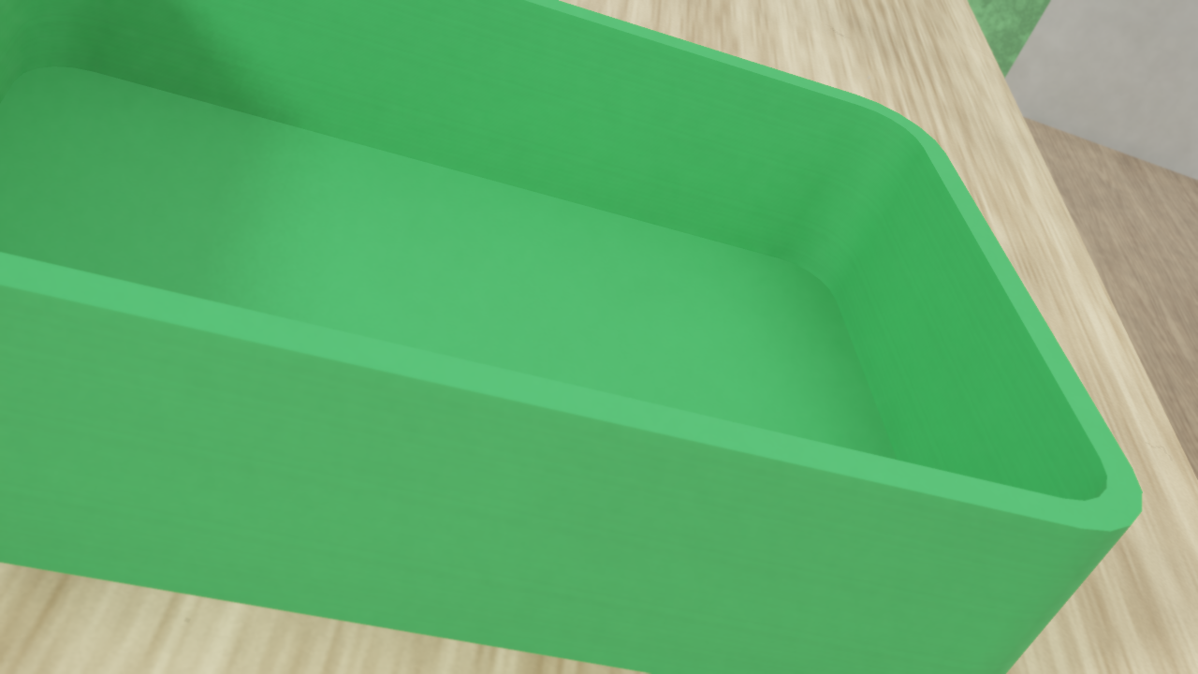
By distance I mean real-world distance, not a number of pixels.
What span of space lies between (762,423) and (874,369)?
0.120ft

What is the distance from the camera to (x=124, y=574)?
166 millimetres

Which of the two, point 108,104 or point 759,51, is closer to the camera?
point 108,104

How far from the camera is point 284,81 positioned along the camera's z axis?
10.21 inches

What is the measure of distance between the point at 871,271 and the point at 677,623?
0.120 meters

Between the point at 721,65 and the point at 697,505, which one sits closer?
the point at 697,505

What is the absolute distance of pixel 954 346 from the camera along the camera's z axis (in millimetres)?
237

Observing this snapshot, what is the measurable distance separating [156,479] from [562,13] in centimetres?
13.7

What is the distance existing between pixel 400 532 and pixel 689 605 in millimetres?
42

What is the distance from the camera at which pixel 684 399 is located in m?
0.238

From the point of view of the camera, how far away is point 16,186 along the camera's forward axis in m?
0.218

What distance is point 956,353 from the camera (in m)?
0.236

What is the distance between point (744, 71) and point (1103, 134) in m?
3.428

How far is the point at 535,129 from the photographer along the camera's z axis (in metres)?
0.270

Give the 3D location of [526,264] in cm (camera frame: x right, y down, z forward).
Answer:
(-1.5, -1.5, 25.5)

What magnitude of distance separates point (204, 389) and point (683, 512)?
0.204 ft

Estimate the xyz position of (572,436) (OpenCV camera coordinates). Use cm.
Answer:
(-0.3, 1.2, 15.7)

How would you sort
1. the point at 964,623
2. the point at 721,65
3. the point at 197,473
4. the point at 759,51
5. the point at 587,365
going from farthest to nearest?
the point at 759,51, the point at 721,65, the point at 587,365, the point at 964,623, the point at 197,473

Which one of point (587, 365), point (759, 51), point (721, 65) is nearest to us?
point (587, 365)

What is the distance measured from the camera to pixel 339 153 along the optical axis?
264 millimetres

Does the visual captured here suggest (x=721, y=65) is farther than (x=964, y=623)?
Yes

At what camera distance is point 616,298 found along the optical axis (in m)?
0.257

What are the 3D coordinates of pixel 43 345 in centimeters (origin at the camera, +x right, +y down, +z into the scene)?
(-6.2, 0.1, 14.3)
